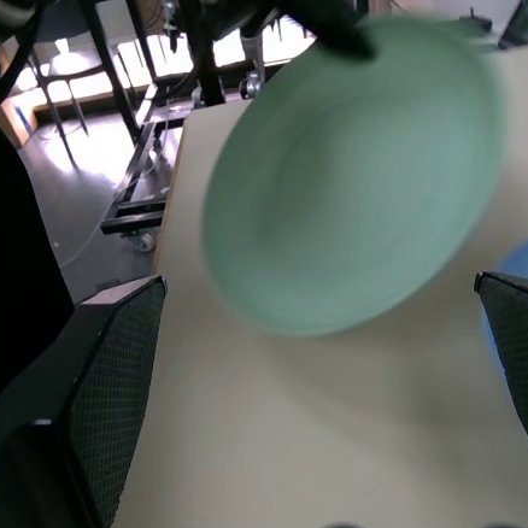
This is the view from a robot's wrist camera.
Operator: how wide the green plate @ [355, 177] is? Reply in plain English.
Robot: Roughly 18.2 cm.
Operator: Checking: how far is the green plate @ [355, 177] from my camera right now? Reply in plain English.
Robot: Its depth is about 28.3 cm.
